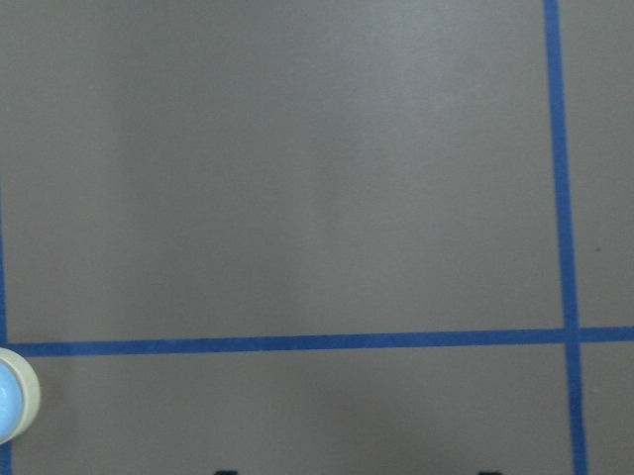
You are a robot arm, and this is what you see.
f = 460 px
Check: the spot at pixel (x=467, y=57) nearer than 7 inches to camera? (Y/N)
N.
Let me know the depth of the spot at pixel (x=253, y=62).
About 11.6 inches.
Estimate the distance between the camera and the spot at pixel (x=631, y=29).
About 11.3 inches.
